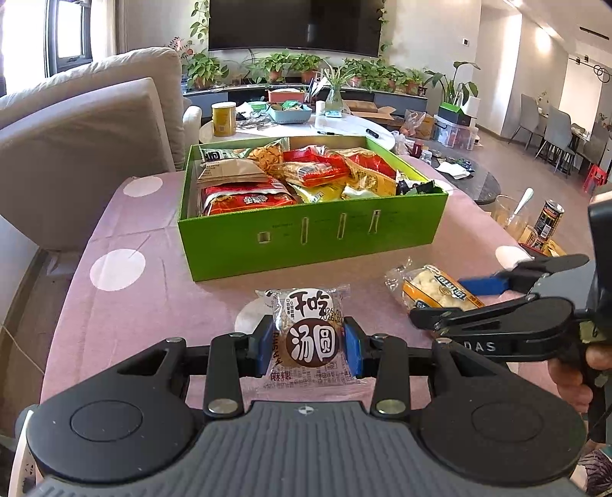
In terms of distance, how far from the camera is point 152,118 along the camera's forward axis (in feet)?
1.41

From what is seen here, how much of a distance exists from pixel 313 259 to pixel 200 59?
2325 millimetres

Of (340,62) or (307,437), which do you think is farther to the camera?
(340,62)

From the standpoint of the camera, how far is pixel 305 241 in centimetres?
26.7

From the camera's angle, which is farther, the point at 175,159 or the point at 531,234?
the point at 175,159

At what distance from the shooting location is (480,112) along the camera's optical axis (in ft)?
10.75

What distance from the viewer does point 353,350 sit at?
0.11 metres

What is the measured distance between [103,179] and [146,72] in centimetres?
24.7

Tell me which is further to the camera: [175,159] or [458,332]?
[175,159]

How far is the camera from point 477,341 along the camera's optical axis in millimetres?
130

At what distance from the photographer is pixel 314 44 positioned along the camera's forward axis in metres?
2.05

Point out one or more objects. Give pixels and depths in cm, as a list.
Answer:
- grey sofa [77,145]: 39.0 cm
- can [549,220]: 43.9 cm
- green snack box [306,233]: 26.1 cm
- spoon [526,197]: 45.9 cm
- white coffee table [306,126]: 103.3 cm
- brown label [308,337]: 13.3 cm

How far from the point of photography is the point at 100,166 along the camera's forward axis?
46.4cm

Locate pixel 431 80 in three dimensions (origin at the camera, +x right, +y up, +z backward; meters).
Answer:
(1.339, 1.866, -2.402)

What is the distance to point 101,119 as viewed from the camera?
1.226 feet

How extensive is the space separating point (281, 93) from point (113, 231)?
1126 millimetres

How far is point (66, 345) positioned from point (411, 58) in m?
3.31

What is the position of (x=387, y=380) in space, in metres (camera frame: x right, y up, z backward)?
(0.023, -0.034, -0.072)
